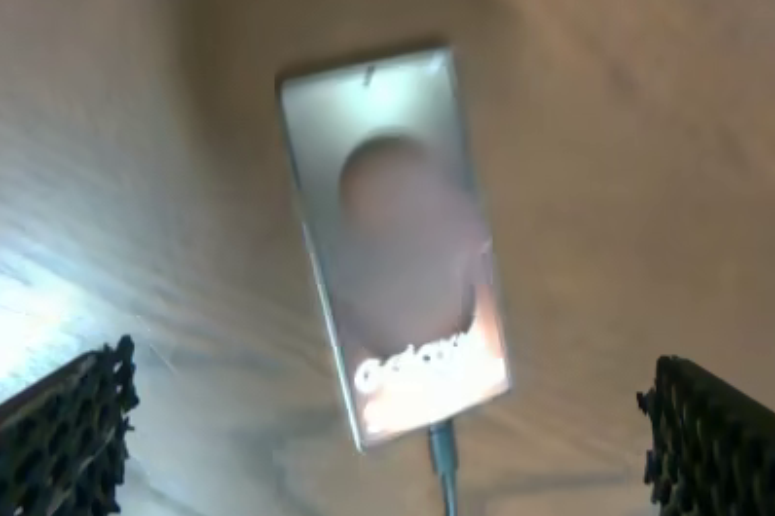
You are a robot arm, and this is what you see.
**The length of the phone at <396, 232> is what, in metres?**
0.164 metres

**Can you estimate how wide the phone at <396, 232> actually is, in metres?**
0.079 metres

